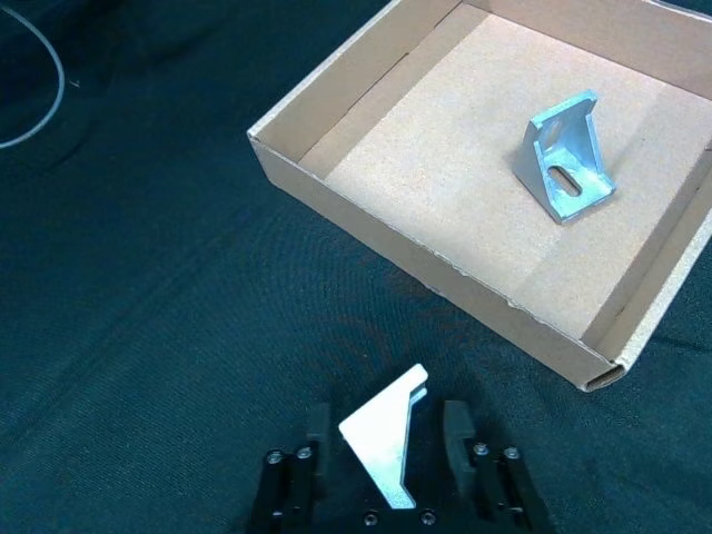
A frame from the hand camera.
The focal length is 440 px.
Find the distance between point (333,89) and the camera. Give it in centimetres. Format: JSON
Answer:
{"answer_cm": 25.4}
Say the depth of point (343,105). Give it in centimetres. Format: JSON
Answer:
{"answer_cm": 26.8}
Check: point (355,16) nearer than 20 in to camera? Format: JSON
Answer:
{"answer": true}
